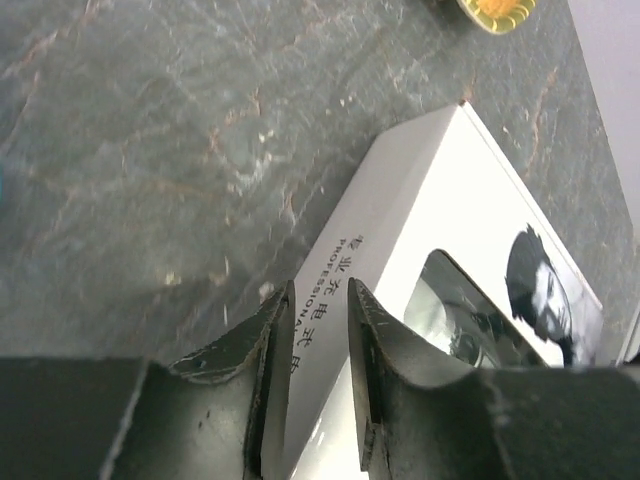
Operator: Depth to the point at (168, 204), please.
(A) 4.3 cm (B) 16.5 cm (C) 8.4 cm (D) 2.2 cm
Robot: B
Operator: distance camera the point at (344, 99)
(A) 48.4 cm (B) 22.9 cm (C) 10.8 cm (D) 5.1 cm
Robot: B
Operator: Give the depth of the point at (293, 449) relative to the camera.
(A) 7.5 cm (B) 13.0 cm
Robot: B
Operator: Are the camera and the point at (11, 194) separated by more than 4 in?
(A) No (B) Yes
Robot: B
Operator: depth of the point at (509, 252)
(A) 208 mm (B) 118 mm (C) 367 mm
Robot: A
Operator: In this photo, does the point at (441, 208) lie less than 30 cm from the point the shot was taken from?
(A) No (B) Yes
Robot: B
